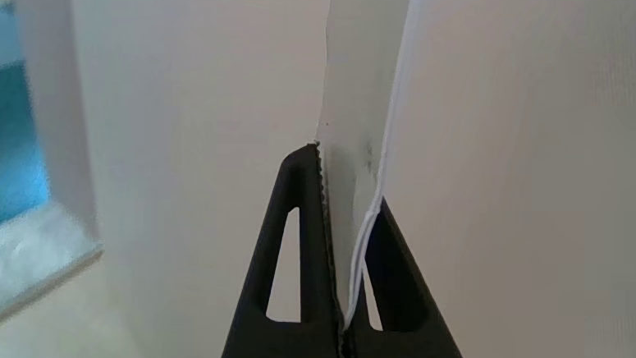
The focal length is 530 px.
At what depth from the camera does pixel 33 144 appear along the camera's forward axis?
160.8 cm

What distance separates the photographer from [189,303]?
74.3cm

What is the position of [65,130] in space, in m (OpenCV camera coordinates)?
(-0.545, -0.104, 1.097)

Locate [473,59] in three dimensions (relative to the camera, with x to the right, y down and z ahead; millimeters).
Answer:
(72, -56, 260)

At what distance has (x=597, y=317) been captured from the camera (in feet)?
0.81

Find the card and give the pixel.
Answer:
(368, 102)

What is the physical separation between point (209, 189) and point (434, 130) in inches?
13.07

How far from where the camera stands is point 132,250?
0.93 metres

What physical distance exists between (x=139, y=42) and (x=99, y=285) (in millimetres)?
802

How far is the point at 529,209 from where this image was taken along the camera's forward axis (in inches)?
10.21

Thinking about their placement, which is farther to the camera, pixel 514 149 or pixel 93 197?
pixel 93 197

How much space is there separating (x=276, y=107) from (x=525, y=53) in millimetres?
212

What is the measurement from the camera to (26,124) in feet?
5.54

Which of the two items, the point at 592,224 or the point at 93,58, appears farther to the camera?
the point at 93,58

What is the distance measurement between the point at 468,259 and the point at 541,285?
0.141 ft

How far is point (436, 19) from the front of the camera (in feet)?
0.88

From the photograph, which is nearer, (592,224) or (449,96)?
(592,224)

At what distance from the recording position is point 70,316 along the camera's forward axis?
45.06 inches
